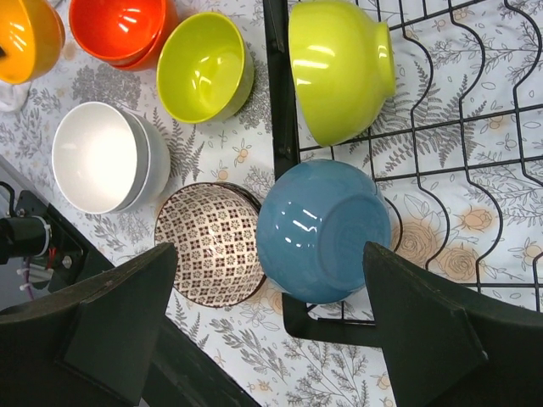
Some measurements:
- forward gap from the jaw tips along the tool axis to the red bowl @ <117, 31> (cm): 32.9
- the lime-green bowl @ <206, 68> horizontal offset from tool tip (cm): 7.5 left
- measured fingertip distance to the patterned bowl @ <208, 220> (cm): 21.2
- the orange bowl @ <32, 37> depth estimate (cm): 33.1
- the blue bowl @ <325, 208> distance (gripper tips) (cm): 8.5
- left/right shift for the red bowl @ <117, 31> (cm): 18.3 left
- TCP approach offset of the lime-green bowl @ <206, 68> (cm): 28.6
- the orange bowl @ <32, 37> offset from gripper (L/R) (cm): 24.0 left
